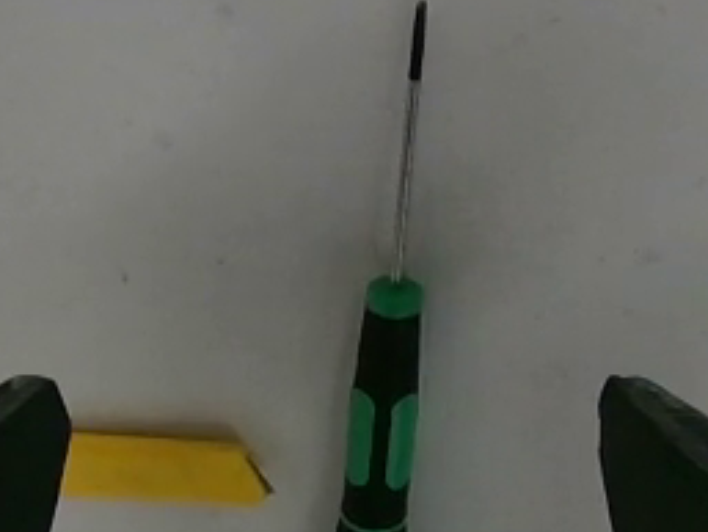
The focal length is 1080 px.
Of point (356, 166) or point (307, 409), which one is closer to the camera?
point (356, 166)

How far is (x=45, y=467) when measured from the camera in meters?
0.144

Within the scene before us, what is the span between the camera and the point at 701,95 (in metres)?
0.163

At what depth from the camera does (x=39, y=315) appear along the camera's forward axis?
0.206m

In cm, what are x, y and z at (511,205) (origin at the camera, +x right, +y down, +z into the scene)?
(2.6, -1.0, 17.7)

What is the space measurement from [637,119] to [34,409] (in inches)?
3.86

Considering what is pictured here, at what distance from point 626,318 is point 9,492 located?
0.105 meters

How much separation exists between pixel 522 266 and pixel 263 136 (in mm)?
49

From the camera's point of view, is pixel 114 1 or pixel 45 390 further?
pixel 114 1

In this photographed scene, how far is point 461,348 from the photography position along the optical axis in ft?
0.634

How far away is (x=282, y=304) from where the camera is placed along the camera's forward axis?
19.5 centimetres

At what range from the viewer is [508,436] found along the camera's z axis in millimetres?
201

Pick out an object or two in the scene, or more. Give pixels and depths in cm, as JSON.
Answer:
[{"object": "yellow handle", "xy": [139, 467], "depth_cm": 21.6}]

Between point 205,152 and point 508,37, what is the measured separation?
0.178 ft

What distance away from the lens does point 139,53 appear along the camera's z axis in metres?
0.176

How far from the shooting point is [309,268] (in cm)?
19.0

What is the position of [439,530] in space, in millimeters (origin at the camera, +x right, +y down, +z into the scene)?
(17, 53, 216)
